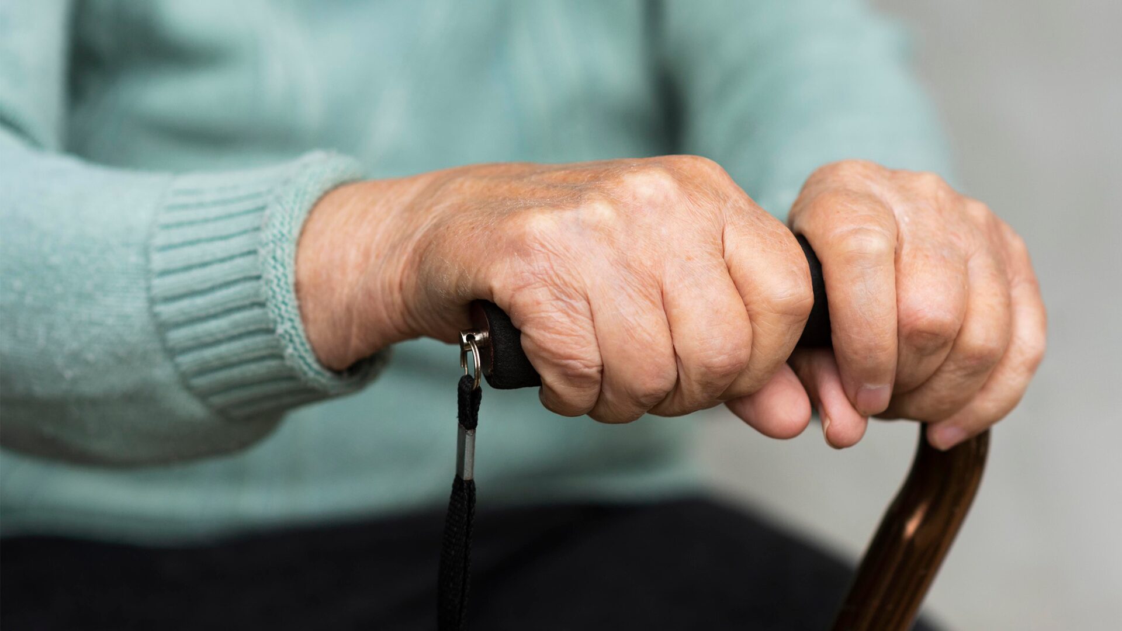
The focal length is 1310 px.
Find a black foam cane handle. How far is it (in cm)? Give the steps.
Location: (523, 374)
Edge pixels: (482, 350), (826, 307)
Size in pixels = sqrt((826 - 482)^2 + (350 - 307)^2) = 347 px
Actual size: about 10.1 cm
Depth = focal length * actual size / size in pixels = 1310 * 10.1 / 347 = 38.1 cm
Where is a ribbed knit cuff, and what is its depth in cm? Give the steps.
Location: (243, 285)
Edge pixels: (237, 173), (250, 415)
Size in pixels = sqrt((250 - 237)^2 + (415 - 173)^2) = 242 px
Actual size: about 8.3 cm
Depth = focal length * actual size / size in pixels = 1310 * 8.3 / 242 = 44.9 cm
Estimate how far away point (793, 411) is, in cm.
40.4
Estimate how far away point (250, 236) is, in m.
0.442
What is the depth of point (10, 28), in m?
0.498
